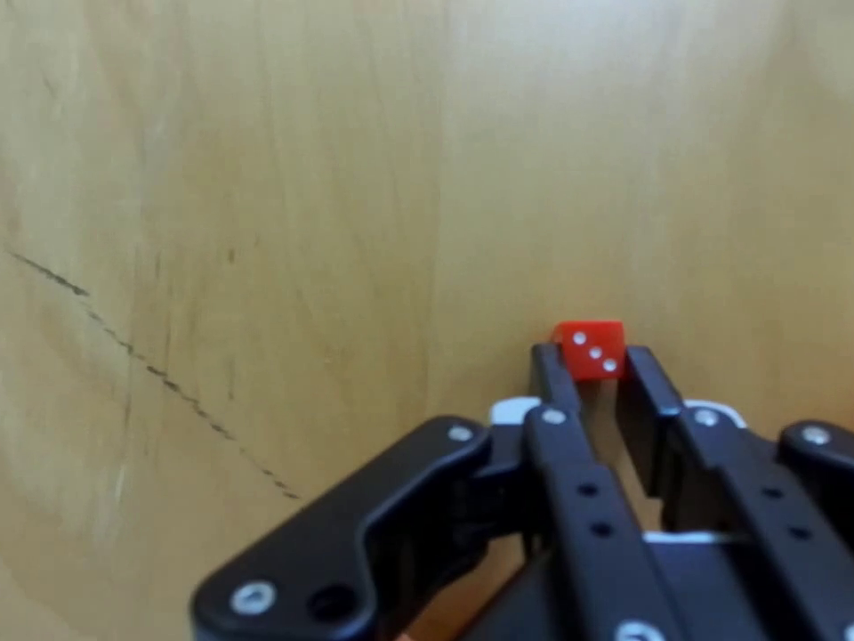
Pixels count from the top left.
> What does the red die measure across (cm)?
about 1.6 centimetres
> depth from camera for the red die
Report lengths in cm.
about 16.7 centimetres
